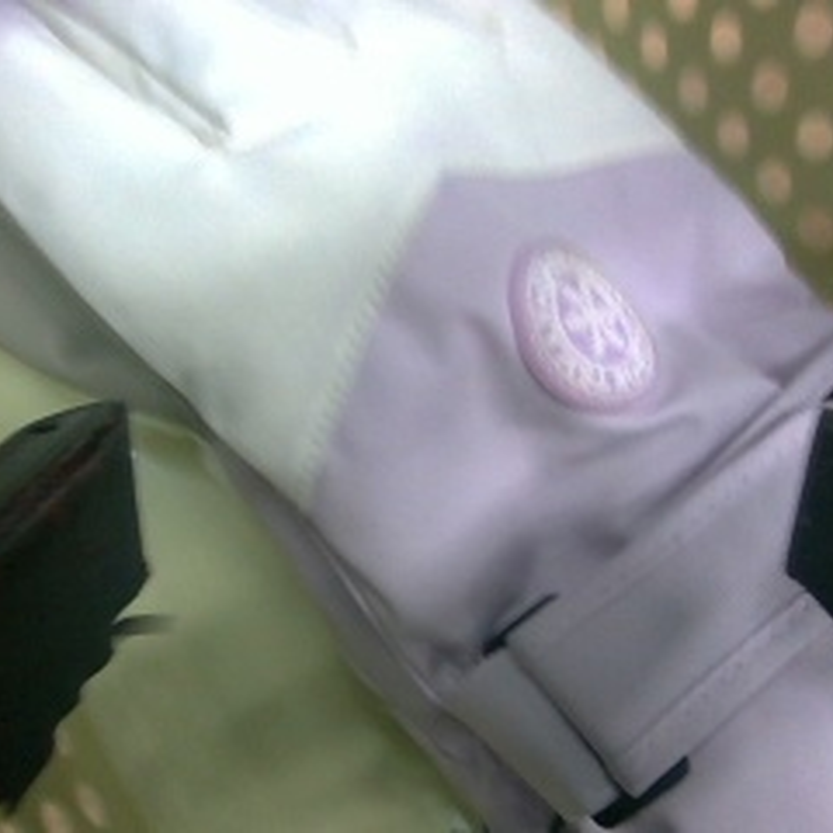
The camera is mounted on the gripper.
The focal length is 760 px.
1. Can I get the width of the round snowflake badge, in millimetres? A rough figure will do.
27 mm.
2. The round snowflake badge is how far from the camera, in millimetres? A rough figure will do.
117 mm.
